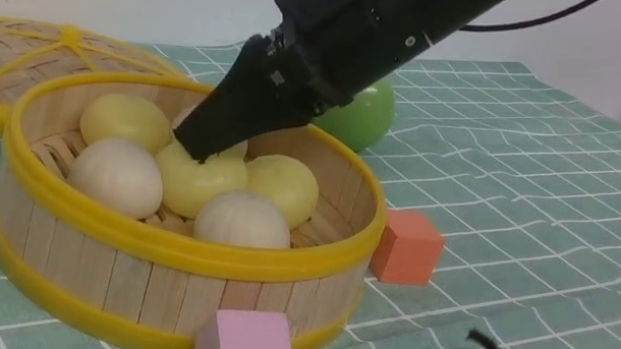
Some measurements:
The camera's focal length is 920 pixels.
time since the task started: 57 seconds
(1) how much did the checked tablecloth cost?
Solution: can't tell from the photo
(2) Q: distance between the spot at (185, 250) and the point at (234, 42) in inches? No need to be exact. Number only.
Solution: 21
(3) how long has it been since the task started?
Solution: 57 seconds
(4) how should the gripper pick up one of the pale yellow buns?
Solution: gently, with a light squeeze
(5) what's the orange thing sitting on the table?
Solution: a cube-shaped block
